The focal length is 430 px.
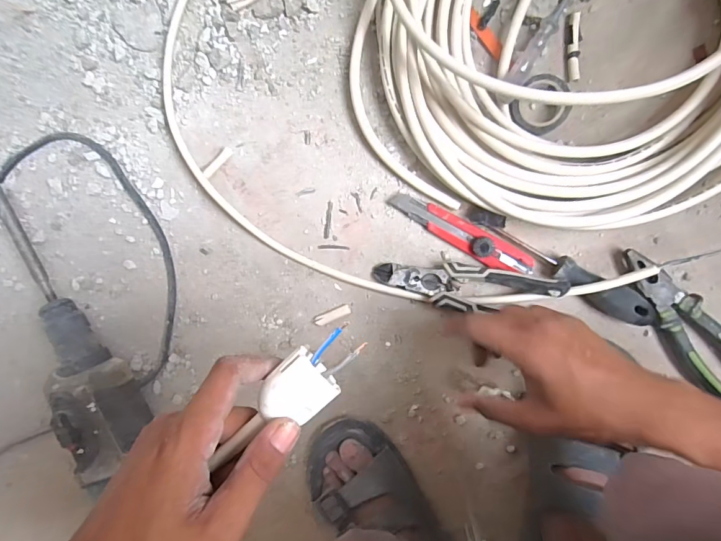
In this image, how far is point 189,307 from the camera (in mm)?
513

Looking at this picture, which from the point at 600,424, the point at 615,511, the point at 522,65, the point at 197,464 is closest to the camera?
the point at 197,464

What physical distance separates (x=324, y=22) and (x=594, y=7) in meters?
0.270

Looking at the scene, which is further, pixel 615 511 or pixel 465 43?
pixel 465 43

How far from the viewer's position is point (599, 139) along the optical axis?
43.9 centimetres

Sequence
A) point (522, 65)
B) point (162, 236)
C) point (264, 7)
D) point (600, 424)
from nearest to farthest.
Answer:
point (600, 424) < point (522, 65) < point (264, 7) < point (162, 236)

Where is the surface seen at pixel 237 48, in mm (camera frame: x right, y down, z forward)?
(-133, -241, 468)

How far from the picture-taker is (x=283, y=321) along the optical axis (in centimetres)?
49.8

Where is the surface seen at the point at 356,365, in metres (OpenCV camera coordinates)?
(-0.005, 0.108, 0.494)

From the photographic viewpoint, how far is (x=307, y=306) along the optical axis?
1.620 ft

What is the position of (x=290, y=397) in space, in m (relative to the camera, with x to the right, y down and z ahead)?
(-0.040, 0.072, 0.243)

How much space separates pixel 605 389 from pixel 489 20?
36.3 cm

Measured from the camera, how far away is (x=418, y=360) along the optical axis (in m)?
0.487

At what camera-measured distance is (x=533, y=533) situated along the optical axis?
0.444 meters

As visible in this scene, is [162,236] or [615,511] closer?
[615,511]

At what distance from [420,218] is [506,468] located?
11.58 inches

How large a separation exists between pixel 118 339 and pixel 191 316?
0.100 meters

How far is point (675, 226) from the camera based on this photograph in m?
0.437

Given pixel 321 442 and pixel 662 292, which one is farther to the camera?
pixel 321 442

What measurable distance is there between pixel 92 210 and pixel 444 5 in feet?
1.468

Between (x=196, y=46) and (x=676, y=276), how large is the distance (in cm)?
55.9

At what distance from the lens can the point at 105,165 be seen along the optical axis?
0.501 metres

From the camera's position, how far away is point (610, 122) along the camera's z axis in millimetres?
436
